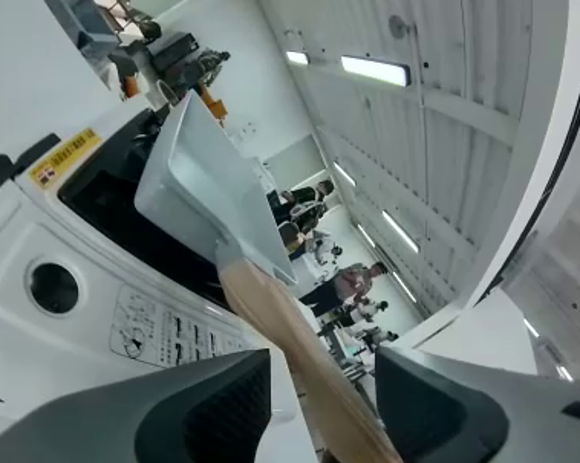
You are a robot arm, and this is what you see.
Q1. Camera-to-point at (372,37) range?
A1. Looks like 2.14 m.

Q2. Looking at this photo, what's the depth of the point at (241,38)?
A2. Approximately 4.49 m.

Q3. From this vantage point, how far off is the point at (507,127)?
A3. Approximately 1.19 m.

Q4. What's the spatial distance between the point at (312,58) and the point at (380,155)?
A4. Around 2.46 m.

